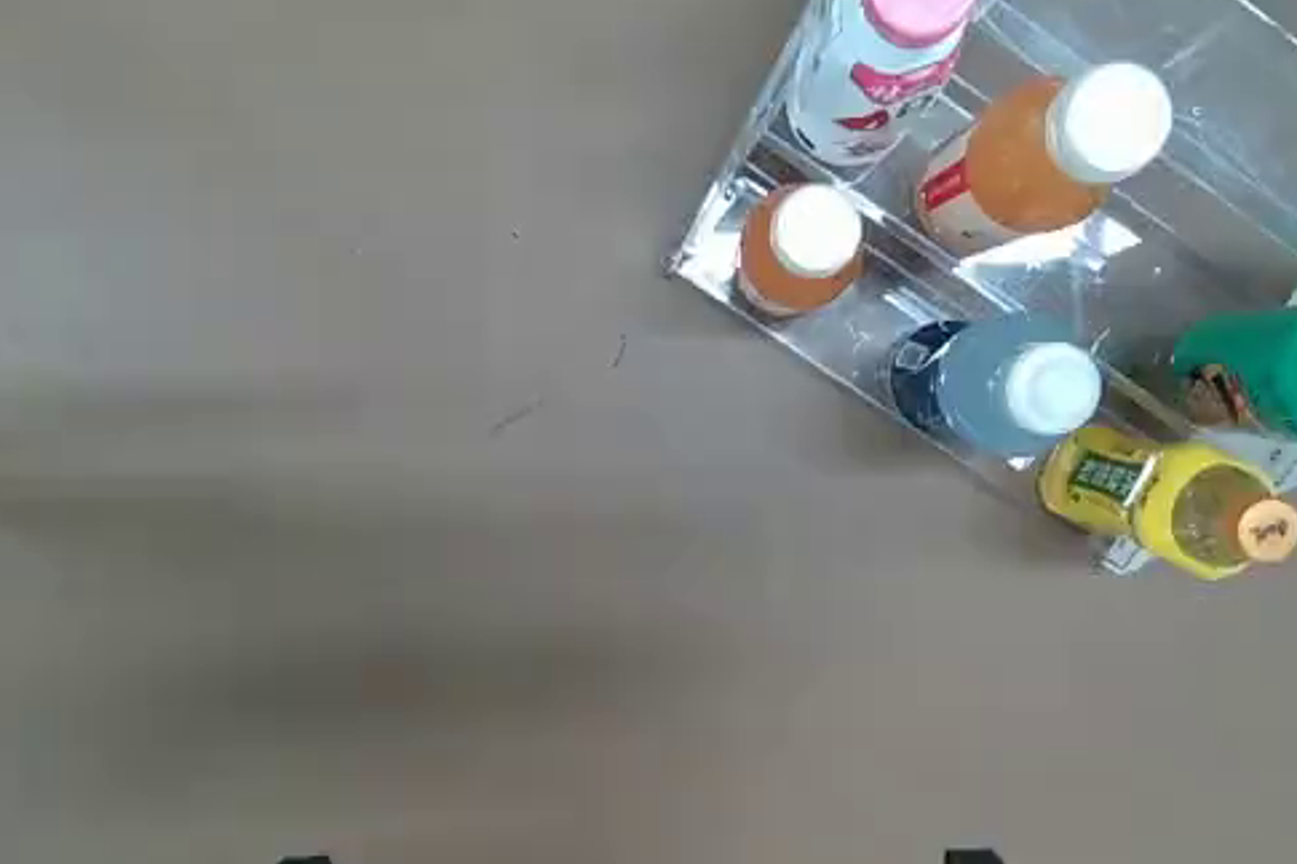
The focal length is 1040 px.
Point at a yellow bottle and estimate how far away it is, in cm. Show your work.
Position in the image: (1204, 512)
Edges: (1151, 551), (1196, 445)
Size in the image = sqrt((1196 - 1151)^2 + (551 - 445)^2) = 115 px
Physical size ≈ 5.7 cm
Depth = focal length * physical size / size in the image = 1040 * 5.7 / 115 = 51.5 cm
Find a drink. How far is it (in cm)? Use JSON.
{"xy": [1044, 151], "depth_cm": 38.2}
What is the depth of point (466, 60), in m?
0.636
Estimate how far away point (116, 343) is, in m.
0.657
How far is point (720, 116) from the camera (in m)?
0.641
